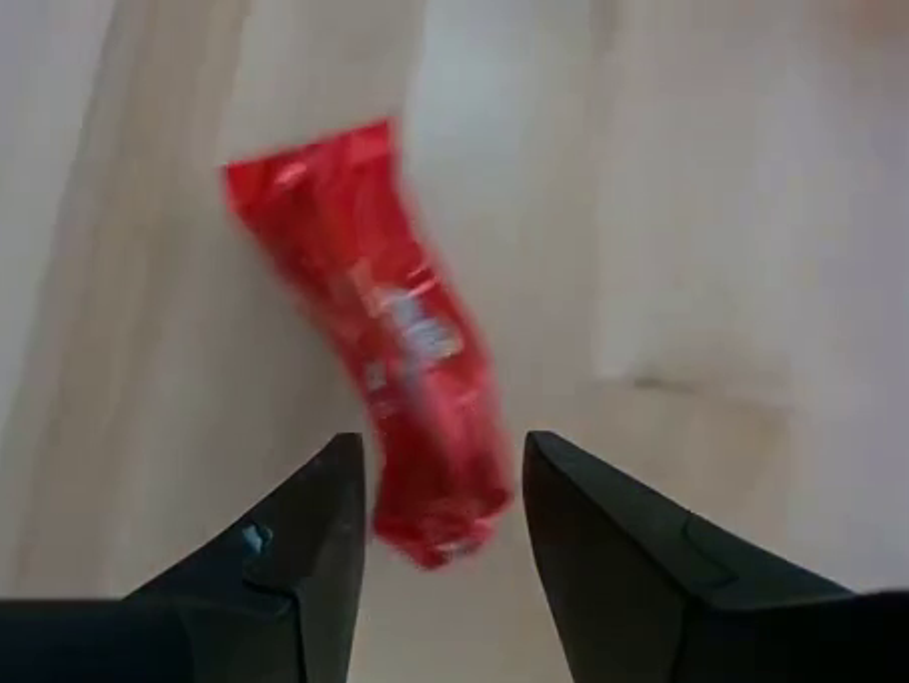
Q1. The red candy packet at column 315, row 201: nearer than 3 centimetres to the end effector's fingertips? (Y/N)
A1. N

